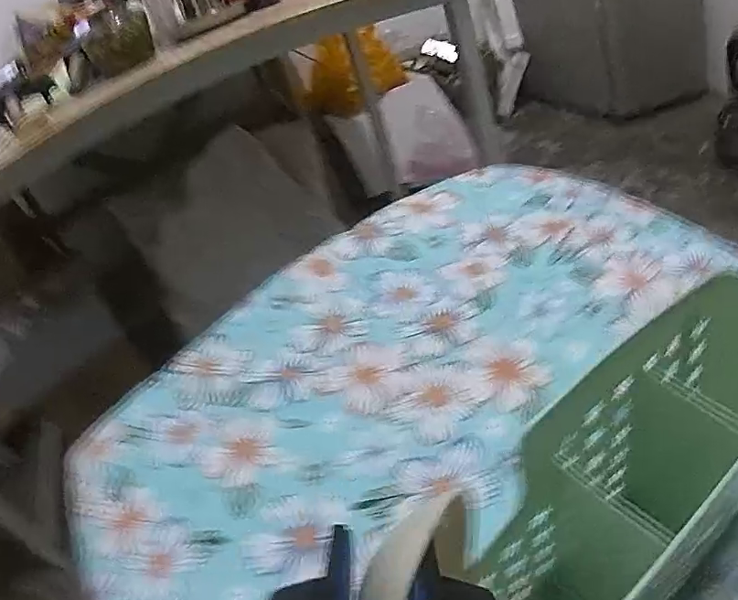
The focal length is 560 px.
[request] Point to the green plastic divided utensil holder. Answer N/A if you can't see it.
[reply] column 650, row 453
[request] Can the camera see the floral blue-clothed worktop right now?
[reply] yes
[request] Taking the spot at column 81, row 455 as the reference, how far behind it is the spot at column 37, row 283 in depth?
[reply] about 65.7 cm
